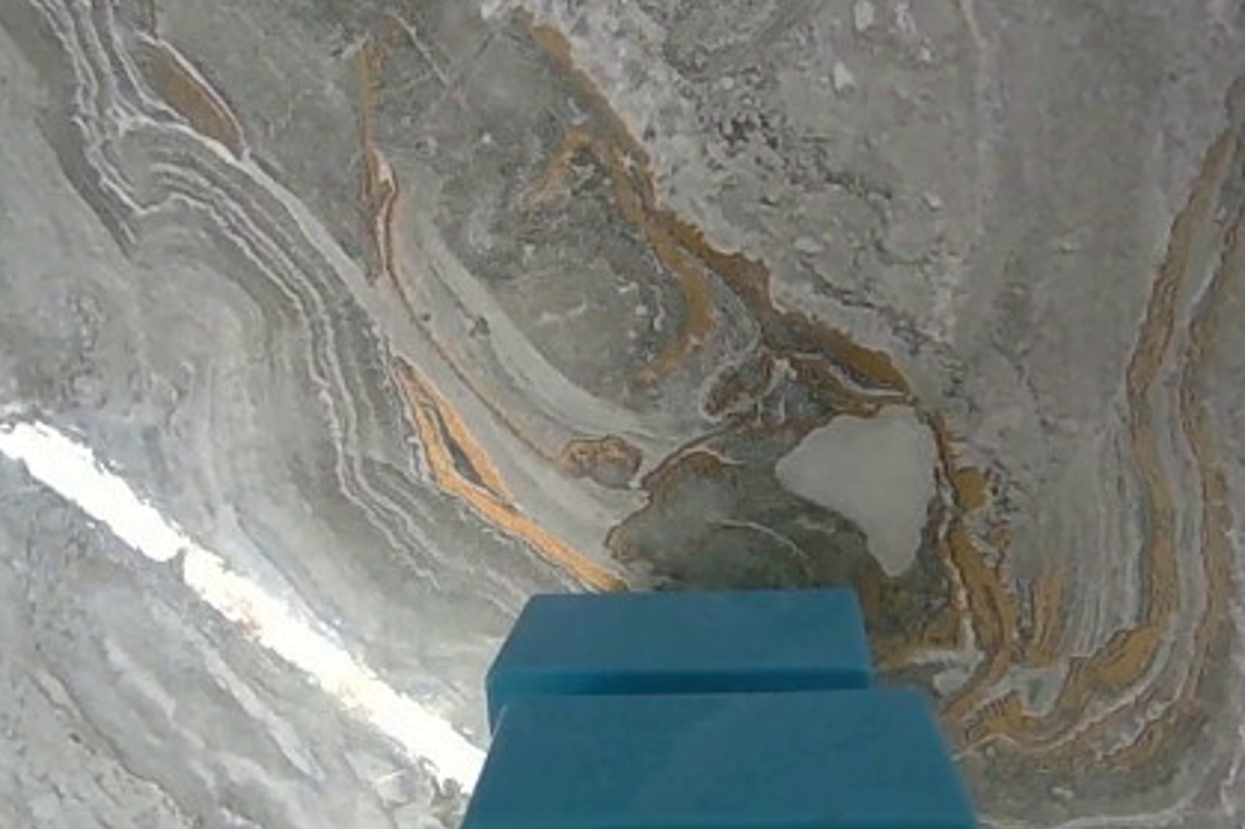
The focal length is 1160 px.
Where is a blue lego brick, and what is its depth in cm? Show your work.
Location: (673, 643)
Opposite edges: (493, 661), (863, 626)
Size in the image = √((863 − 493)² + (661 − 626)²) = 372 px
True size ≈ 3.2 cm
Distance = focal length × true size / size in the image = 1160 × 3.2 / 372 = 10.0 cm
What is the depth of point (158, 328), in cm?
14.5
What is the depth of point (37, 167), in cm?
14.0
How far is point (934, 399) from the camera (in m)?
0.143
